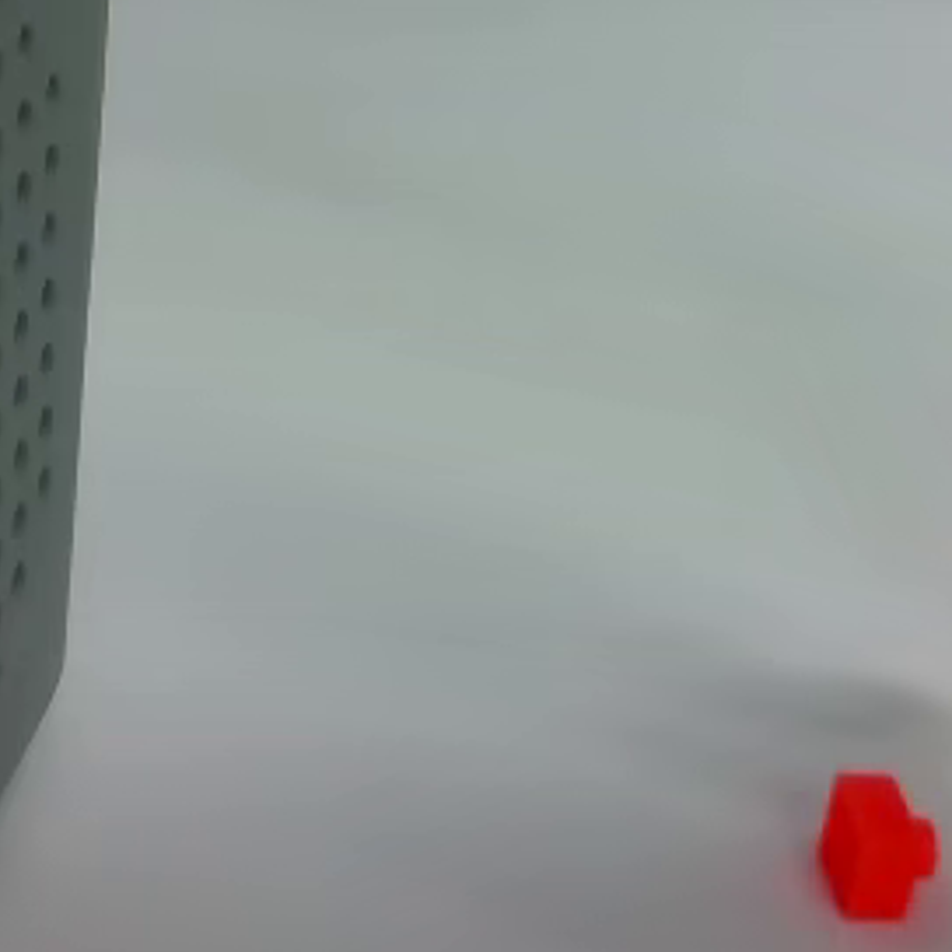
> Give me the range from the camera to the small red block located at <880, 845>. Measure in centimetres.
Approximately 32cm.
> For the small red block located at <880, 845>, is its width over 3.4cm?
No.
